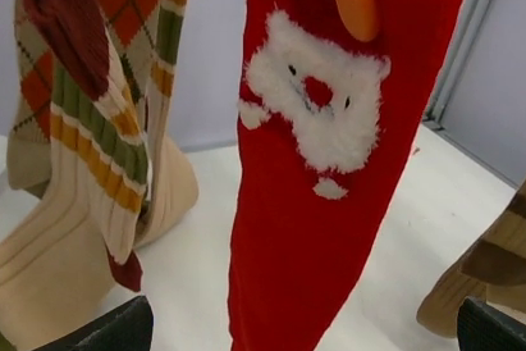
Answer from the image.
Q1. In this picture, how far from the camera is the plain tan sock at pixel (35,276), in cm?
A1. 33.2cm

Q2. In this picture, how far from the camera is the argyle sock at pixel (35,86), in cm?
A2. 26.9cm

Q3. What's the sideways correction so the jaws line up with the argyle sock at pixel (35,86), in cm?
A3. 14.7cm to the left

